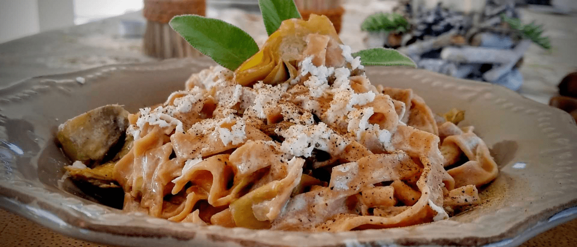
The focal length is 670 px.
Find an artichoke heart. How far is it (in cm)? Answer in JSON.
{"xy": [292, 51], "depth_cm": 28.7}
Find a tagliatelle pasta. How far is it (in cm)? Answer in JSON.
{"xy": [299, 145], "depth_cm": 23.8}
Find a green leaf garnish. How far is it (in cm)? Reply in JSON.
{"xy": [216, 38], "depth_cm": 29.4}
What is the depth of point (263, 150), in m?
0.241
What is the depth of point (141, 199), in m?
0.256
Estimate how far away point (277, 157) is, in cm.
24.1
